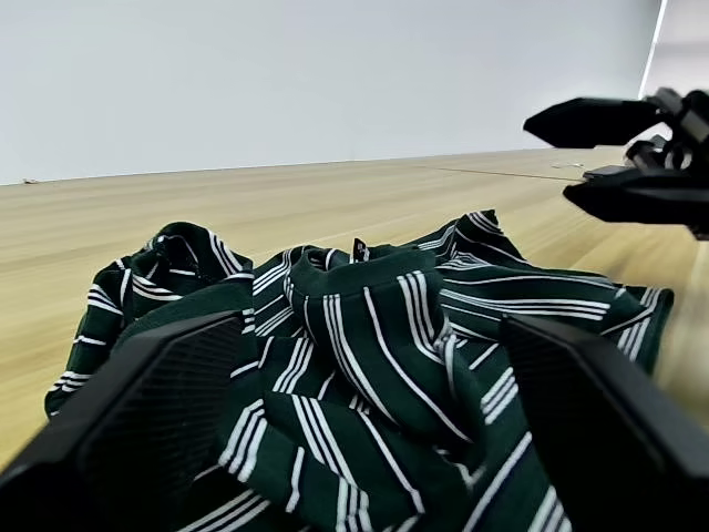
> How far off is the point at 602,234 from whoever took this picture? A rough figure will do.
Around 42 centimetres.
> Check whether the point at 401,237 lies at a greater depth than the point at 322,385. Return a boolean.
True
> is the point at 33,236 closer than 70 centimetres to the camera
Return a boolean.
True
> What is the distance between the camera and the point at 271,386? A rough figure will do.
Around 15 centimetres.
